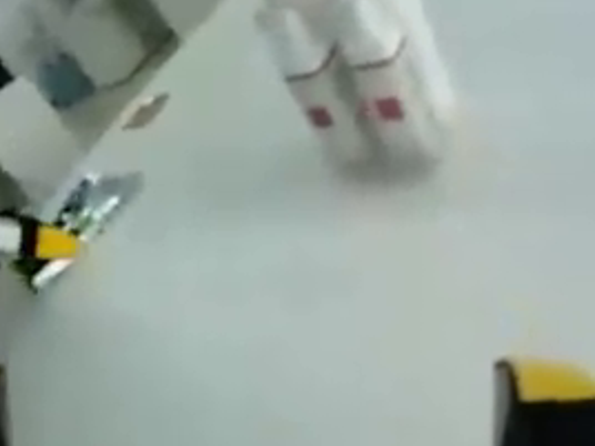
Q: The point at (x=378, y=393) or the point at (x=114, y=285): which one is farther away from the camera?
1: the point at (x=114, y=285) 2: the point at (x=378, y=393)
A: 1
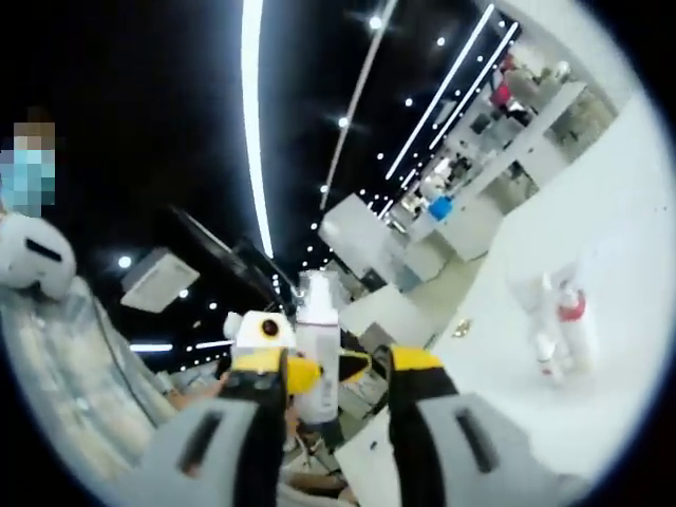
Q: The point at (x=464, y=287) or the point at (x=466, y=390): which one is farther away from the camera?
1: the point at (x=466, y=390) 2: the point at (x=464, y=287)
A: 2
